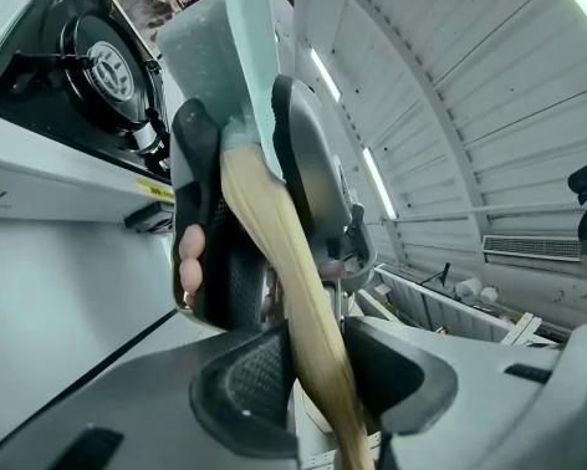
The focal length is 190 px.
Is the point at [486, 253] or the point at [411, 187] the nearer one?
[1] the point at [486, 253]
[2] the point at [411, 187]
1

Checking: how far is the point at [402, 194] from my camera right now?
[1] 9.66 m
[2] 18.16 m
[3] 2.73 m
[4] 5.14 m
3

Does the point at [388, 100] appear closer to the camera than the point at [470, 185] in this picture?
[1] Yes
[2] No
2

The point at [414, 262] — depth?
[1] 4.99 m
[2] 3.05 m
2

